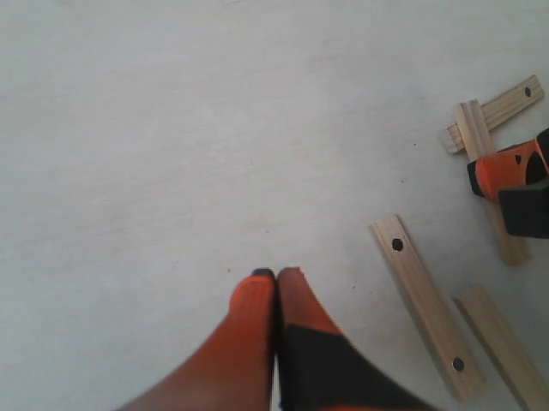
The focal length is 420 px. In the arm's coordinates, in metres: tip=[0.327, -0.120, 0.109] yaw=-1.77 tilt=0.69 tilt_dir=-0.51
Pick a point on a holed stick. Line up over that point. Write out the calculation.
Holed stick: pixel (426, 305)
Going straight down, the gripper lands at: (221, 305)
Offset right in the picture ~ 0.123 m
Offset up in the picture ~ 0.001 m
Picture right, in the arm's axes = (cos(yaw), sin(yaw)) = (cos(-1.77), sin(-1.77)) = (-0.198, -0.980)
Picture up, in the arm's axes = (-sin(yaw), cos(yaw)) = (0.980, -0.198)
Move = offset right * picture right + offset up * picture up = 0.123 * (-0.198, -0.980) + 0.001 * (0.980, -0.198) = (-0.023, -0.121) m
Goal = tip + move = (0.327, -0.120) + (-0.023, -0.121) = (0.304, -0.241) m
Length of the move = sqrt((-0.023)**2 + (-0.121)**2) = 0.123 m
Lined up to begin with (within 0.02 m)? 0.123 >= 0.02, so no
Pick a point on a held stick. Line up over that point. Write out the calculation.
Held stick: pixel (473, 128)
Going straight down, the gripper lands at: (221, 305)
Offset right in the picture ~ 0.177 m
Offset up in the picture ~ 0.124 m
Picture right, in the arm's axes = (cos(yaw), sin(yaw)) = (cos(-1.77), sin(-1.77)) = (-0.198, -0.980)
Picture up, in the arm's axes = (-sin(yaw), cos(yaw)) = (0.980, -0.198)
Move = offset right * picture right + offset up * picture up = 0.177 * (-0.198, -0.980) + 0.124 * (0.980, -0.198) = (0.086, -0.198) m
Goal = tip + move = (0.327, -0.120) + (0.086, -0.198) = (0.413, -0.318) m
Length of the move = sqrt(0.086**2 + (-0.198)**2) = 0.216 m
Lined up to begin with (within 0.02 m)? 0.216 >= 0.02, so no
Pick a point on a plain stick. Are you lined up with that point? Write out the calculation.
Plain stick: pixel (506, 347)
Going straight down, the gripper lands at: (221, 305)
Offset right in the picture ~ 0.174 m
Offset up in the picture ~ -0.023 m
Picture right, in the arm's axes = (cos(yaw), sin(yaw)) = (cos(-1.77), sin(-1.77)) = (-0.198, -0.980)
Picture up, in the arm's axes = (-sin(yaw), cos(yaw)) = (0.980, -0.198)
Move = offset right * picture right + offset up * picture up = 0.174 * (-0.198, -0.980) + (-0.023) * (0.980, -0.198) = (-0.057, -0.166) m
Goal = tip + move = (0.327, -0.120) + (-0.057, -0.166) = (0.270, -0.286) m
Length of the move = sqrt((-0.057)**2 + (-0.166)**2) = 0.176 m
Lined up (within 0.02 m)? 0.176 >= 0.02, so no
